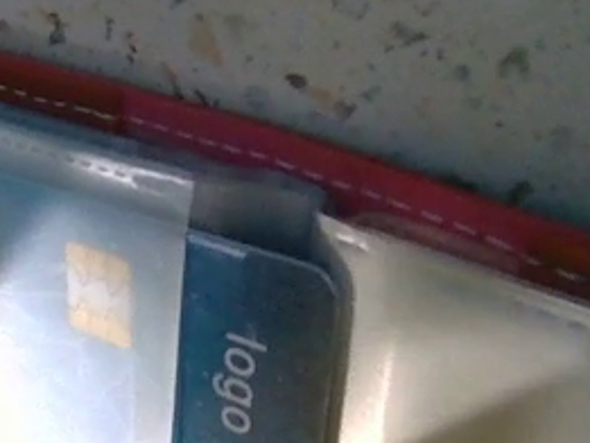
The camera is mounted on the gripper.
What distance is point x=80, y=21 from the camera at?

Close to 93 mm.

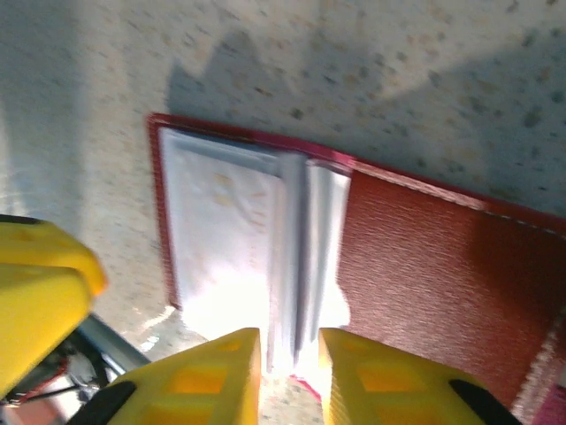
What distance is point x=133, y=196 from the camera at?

Close to 192 mm.

